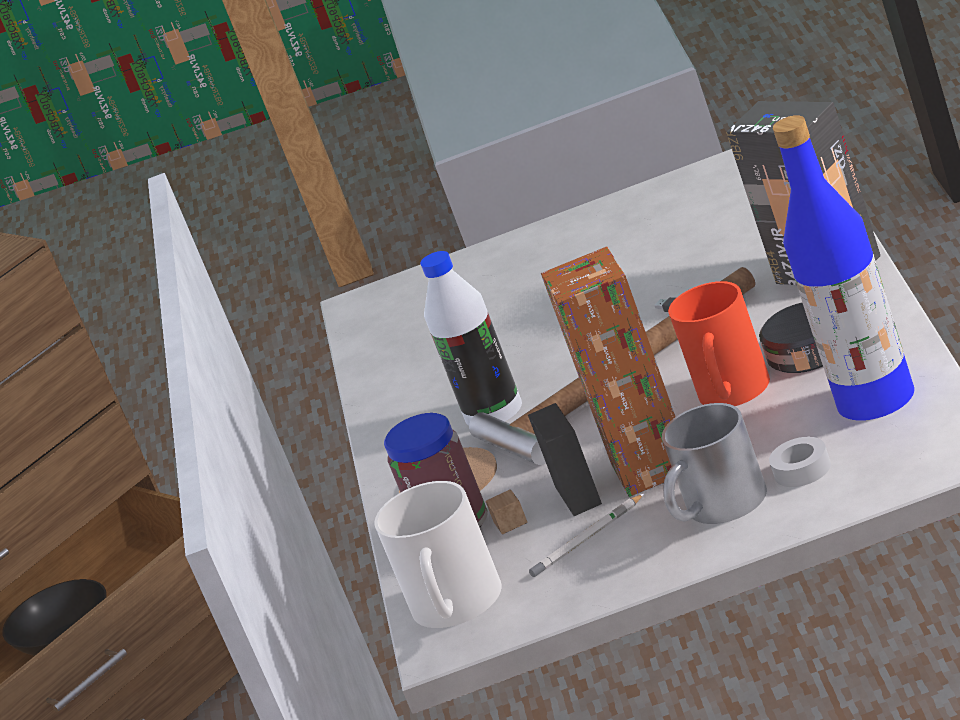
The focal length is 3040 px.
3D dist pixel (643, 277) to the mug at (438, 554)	2.0 ft.
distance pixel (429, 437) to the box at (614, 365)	0.6 ft.
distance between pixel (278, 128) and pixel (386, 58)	3.2 ft.
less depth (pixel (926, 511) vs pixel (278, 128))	Pixel (926, 511).
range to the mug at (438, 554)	9.0 ft.
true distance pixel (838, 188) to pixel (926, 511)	1.5 ft.
